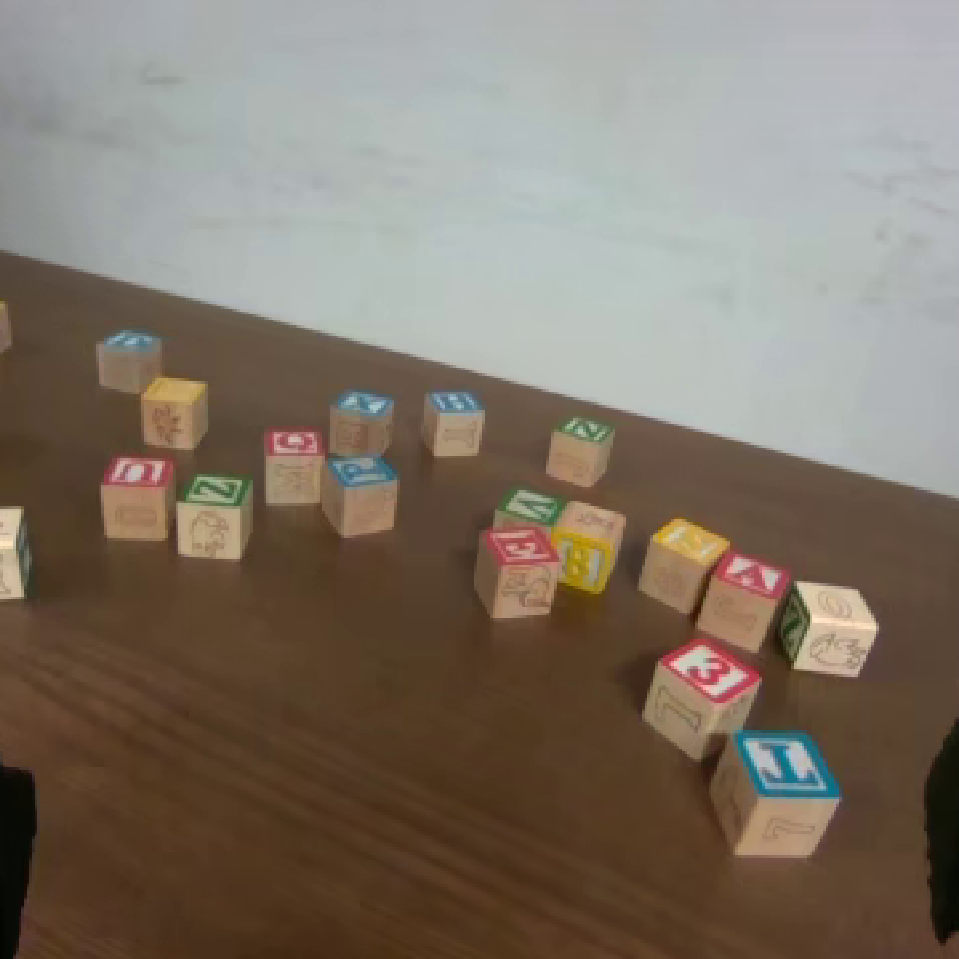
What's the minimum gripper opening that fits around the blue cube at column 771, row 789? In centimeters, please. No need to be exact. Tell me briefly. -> The blue cube at column 771, row 789 is roughly 4 centimeters across.
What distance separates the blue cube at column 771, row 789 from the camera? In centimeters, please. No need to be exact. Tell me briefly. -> Measured from the camera, the blue cube at column 771, row 789 is 29 centimeters away.
